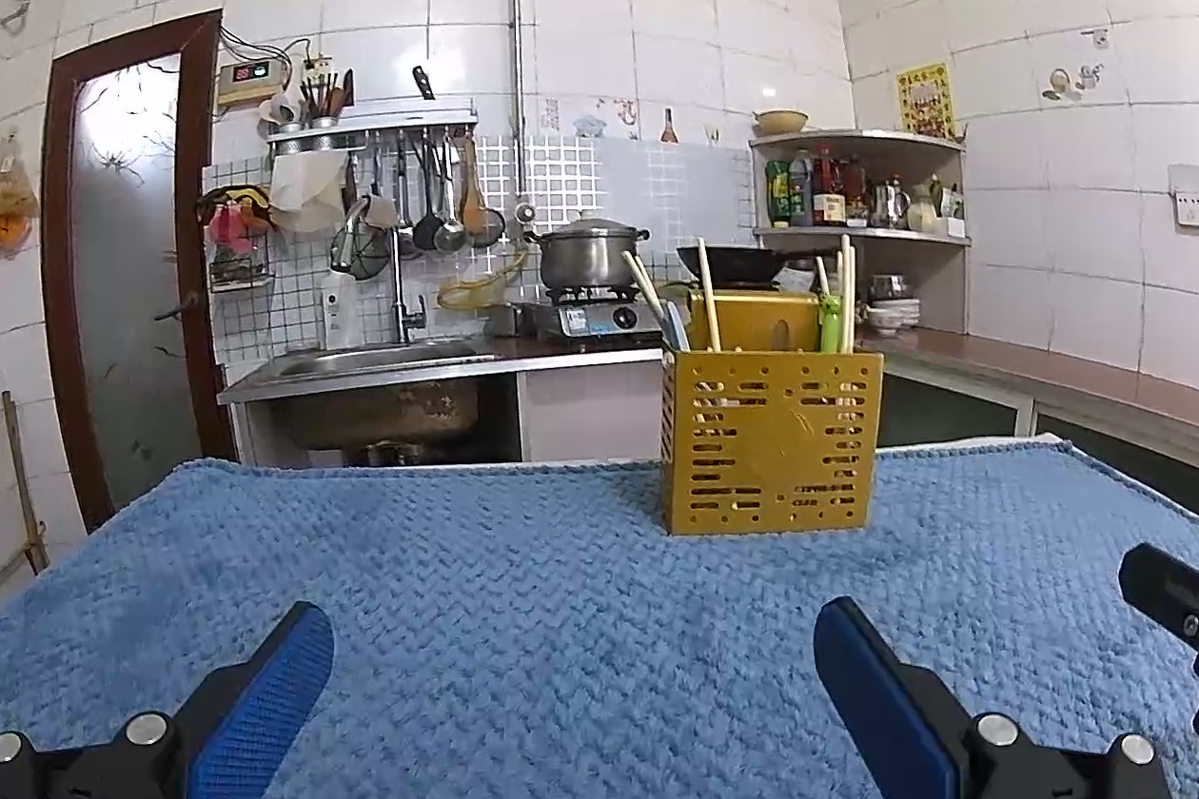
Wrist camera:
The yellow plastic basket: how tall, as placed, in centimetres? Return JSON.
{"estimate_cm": 11.7}

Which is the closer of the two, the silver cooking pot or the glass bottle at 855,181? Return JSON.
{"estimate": "silver cooking pot"}

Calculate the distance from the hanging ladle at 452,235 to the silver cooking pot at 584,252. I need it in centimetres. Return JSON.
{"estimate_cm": 38.9}

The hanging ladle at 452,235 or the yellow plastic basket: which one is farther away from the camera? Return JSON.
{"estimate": "hanging ladle"}

